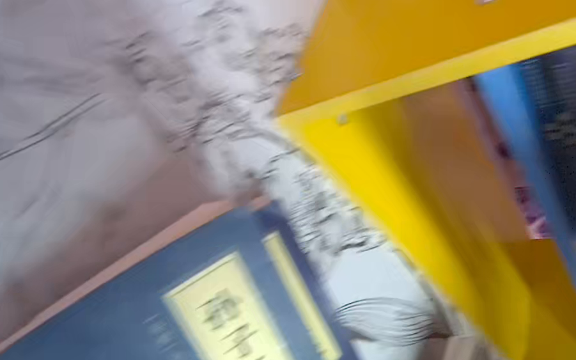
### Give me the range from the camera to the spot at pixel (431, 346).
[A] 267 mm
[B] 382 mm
B

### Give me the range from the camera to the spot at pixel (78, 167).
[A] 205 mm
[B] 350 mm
A

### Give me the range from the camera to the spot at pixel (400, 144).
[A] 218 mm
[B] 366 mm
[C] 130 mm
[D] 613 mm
B

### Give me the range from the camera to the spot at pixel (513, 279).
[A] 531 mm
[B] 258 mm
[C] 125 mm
A

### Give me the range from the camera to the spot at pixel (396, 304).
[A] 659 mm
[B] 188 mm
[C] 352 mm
C

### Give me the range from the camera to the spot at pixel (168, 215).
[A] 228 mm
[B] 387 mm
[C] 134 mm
A

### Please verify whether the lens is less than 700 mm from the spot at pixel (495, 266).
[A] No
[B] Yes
B

